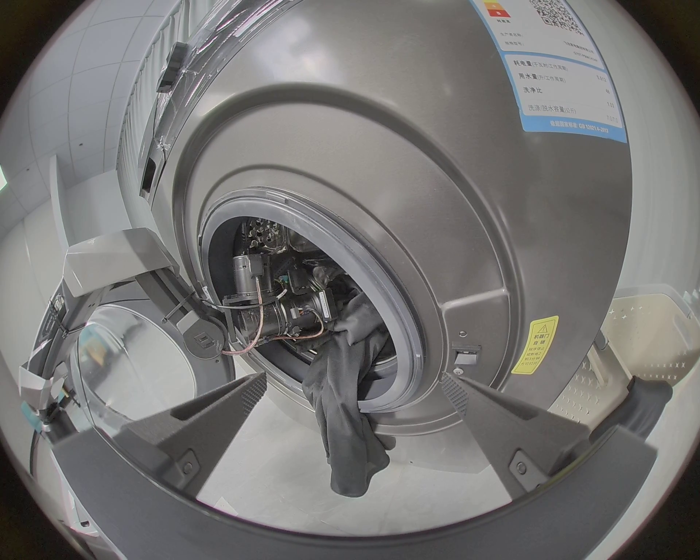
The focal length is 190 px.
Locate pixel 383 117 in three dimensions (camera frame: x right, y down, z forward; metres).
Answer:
(0.015, -0.075, 0.069)

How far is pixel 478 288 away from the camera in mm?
95

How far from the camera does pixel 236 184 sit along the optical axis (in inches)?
5.42

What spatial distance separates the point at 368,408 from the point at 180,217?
380 millimetres

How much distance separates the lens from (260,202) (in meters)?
0.127

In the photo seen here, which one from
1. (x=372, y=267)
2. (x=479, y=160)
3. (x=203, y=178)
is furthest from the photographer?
(x=203, y=178)

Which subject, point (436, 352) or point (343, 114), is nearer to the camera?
point (343, 114)

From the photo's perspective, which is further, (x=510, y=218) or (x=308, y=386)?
(x=308, y=386)

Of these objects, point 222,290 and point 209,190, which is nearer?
point 209,190

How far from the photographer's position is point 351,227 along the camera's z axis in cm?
11.3

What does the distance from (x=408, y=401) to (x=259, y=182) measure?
0.257 meters

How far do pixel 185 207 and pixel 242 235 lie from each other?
0.300 ft

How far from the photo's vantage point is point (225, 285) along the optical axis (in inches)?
10.77

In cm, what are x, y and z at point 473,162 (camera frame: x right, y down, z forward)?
(5.2, -5.0, 6.3)

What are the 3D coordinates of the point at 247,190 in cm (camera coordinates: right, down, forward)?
(-8.1, -7.1, 13.0)

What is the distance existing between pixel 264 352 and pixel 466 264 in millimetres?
352

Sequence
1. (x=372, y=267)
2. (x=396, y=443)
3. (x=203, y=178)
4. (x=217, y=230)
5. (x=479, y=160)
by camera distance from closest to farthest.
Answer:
(x=479, y=160), (x=372, y=267), (x=203, y=178), (x=217, y=230), (x=396, y=443)

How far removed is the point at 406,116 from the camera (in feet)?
0.212

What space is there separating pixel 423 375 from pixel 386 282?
10.0cm

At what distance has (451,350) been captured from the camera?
12.7 cm

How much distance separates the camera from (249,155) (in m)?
0.116

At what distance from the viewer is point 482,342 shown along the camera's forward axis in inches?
4.30

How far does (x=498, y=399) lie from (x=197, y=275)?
0.405m
